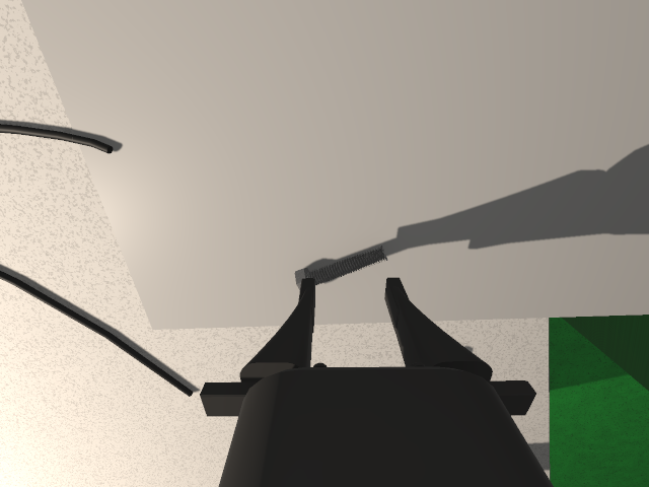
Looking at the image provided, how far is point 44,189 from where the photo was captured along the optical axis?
188 millimetres

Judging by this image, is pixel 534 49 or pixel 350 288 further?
pixel 350 288

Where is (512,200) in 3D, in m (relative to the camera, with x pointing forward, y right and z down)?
(0.187, 0.130, -0.030)

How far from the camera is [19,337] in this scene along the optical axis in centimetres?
24.5

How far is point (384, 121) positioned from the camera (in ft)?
0.550

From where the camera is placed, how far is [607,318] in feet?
2.087

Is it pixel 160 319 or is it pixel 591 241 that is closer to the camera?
pixel 591 241

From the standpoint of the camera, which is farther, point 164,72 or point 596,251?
point 596,251

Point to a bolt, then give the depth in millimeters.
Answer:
[341, 267], 196 millimeters

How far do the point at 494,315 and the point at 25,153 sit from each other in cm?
36.4

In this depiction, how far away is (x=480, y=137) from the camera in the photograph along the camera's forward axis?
171mm

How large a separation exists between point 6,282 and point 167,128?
19.8 centimetres

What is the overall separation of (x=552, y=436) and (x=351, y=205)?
1905mm

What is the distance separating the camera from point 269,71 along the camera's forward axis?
0.157 metres

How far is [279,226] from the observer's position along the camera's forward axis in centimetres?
19.7

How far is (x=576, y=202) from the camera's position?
18.7 centimetres

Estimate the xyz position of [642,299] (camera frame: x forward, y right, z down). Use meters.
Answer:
(0.220, 0.259, 0.046)

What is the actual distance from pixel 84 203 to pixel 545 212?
1.069 ft
